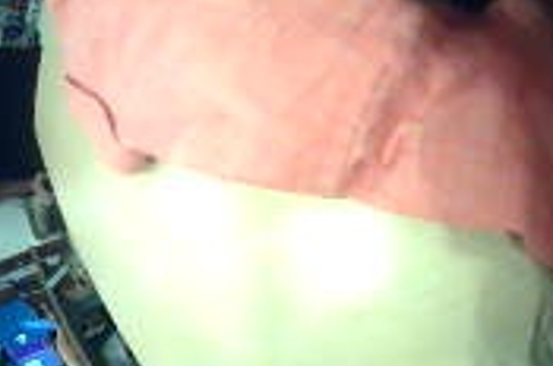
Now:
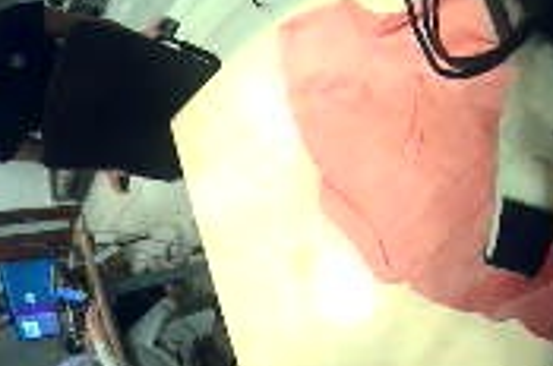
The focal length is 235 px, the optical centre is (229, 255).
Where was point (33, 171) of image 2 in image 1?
[12, 221]
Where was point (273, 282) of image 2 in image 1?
[110, 261]
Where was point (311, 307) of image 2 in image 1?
[142, 285]
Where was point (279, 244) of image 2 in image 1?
[94, 209]
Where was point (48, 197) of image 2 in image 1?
[32, 238]
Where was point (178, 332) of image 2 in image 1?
hidden
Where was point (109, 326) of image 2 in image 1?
[78, 346]
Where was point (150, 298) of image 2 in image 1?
hidden
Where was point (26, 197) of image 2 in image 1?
[11, 245]
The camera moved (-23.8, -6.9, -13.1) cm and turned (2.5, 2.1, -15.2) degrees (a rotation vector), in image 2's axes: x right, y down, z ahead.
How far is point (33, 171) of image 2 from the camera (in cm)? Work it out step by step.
Match in image 1: (12, 221)
Lens distortion: too large to triangulate
Estimated depth ≈ 318.7 cm
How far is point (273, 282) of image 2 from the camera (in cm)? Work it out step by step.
Match in image 1: (110, 261)
Lens distortion: too large to triangulate
Estimated depth ≈ 41.0 cm
